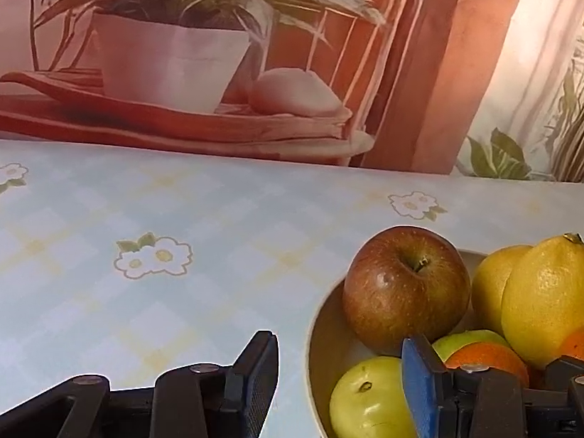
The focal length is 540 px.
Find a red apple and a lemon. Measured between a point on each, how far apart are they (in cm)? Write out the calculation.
Red apple: pixel (408, 281), depth: about 24.0 cm
Lemon: pixel (562, 288), depth: about 21.1 cm
Offset across the image: about 6.3 cm
Depth offset = 24.0 - 21.1 = 2.9 cm
Total distance = sqrt(offset across the image^2 + depth offset^2) = sqrt(6.3^2 + 2.9^2) = 6.9 cm
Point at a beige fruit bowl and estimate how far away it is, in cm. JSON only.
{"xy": [333, 345], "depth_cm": 24.7}
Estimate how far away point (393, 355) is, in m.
0.245
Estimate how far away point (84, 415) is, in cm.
8.0
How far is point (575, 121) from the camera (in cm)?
59.3
